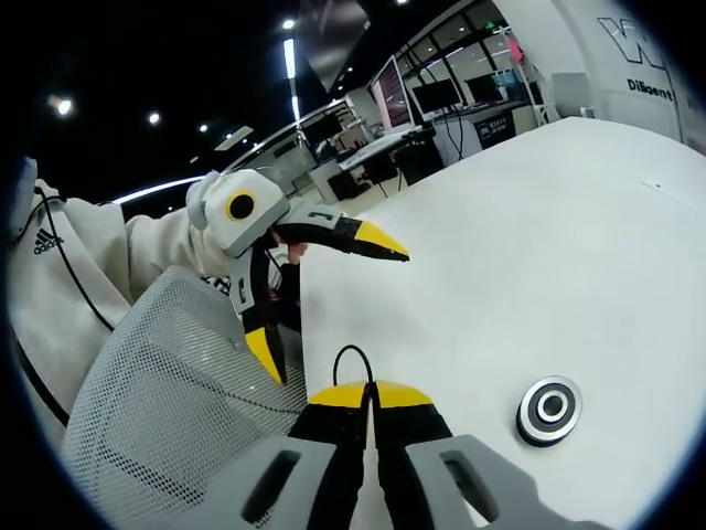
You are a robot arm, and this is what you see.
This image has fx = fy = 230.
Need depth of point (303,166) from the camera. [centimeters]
439.4 centimeters.
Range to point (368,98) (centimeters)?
393.1 centimeters.
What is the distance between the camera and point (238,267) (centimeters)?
20.2 centimeters.
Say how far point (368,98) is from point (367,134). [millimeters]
1118 millimeters.
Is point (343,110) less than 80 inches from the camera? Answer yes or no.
No.
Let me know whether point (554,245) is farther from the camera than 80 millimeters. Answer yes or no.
Yes.
